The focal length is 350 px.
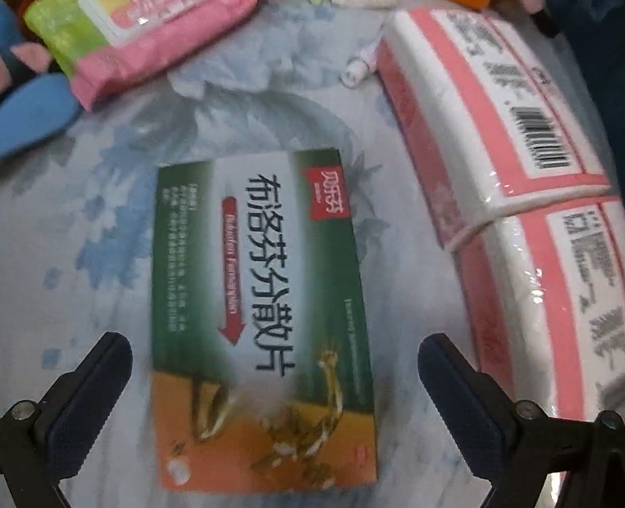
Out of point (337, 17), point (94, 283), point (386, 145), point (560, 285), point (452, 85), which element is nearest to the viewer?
point (560, 285)

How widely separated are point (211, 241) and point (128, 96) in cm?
13.0

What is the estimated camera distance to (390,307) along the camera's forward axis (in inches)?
5.82

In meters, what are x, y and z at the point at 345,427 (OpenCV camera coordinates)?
(0.013, 0.063, 0.115)

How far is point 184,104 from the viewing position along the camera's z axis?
17.9cm

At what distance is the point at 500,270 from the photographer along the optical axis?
11.5 cm

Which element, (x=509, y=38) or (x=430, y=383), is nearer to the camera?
(x=430, y=383)

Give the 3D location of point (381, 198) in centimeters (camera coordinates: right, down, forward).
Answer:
(3.3, -2.6, 16.3)

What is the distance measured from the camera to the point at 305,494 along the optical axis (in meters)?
0.123

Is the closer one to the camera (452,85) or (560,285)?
(560,285)

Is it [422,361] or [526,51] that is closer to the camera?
[422,361]

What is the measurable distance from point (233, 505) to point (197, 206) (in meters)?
0.132

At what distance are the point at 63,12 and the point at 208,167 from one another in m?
0.157

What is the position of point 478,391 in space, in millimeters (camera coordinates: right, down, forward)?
(44, 36, 79)

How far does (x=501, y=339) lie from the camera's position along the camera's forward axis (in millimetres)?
118

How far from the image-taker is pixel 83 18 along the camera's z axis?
141 millimetres

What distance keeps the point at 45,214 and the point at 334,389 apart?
0.589 feet

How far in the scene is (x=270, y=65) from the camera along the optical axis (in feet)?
0.618

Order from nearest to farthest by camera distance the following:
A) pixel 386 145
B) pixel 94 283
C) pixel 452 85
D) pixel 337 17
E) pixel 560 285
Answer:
1. pixel 560 285
2. pixel 452 85
3. pixel 94 283
4. pixel 386 145
5. pixel 337 17

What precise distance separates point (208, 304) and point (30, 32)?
242 millimetres

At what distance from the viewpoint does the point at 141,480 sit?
0.120 meters

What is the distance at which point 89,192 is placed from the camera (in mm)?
161

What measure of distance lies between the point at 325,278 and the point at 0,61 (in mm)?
258
